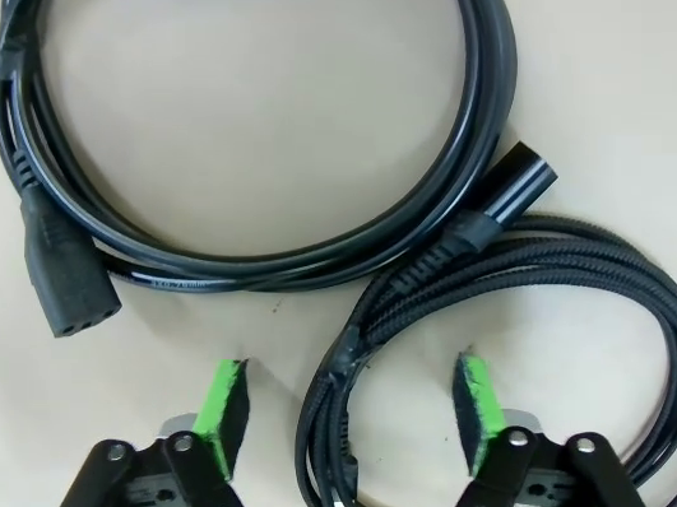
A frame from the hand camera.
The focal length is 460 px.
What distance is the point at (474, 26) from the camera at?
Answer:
Around 109mm.
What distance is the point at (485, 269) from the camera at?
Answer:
Around 132mm.
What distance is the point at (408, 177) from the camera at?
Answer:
Around 132mm.
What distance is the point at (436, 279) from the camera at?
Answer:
Around 134mm.
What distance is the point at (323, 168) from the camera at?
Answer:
Around 133mm.
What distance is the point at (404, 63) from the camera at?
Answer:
Around 121mm.
